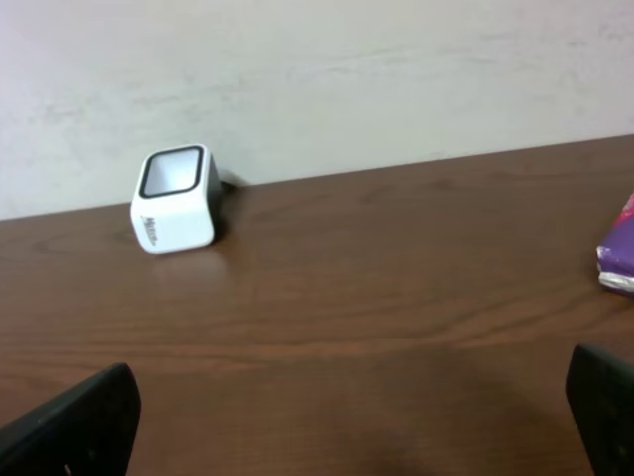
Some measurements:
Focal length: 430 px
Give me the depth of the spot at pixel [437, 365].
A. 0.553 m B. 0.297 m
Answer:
B
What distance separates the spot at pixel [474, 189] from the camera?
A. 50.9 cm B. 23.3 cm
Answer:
A
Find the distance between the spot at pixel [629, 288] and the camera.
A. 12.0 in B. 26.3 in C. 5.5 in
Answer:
A
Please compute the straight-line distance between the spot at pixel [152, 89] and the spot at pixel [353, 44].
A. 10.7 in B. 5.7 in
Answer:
A
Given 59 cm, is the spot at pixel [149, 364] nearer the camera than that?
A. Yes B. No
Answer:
A
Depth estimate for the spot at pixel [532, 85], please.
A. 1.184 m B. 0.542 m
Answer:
B
